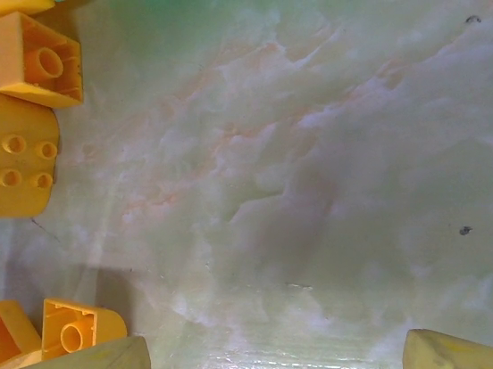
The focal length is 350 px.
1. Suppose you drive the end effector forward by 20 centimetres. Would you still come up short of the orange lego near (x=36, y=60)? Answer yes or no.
no
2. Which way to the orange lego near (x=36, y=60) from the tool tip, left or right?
left
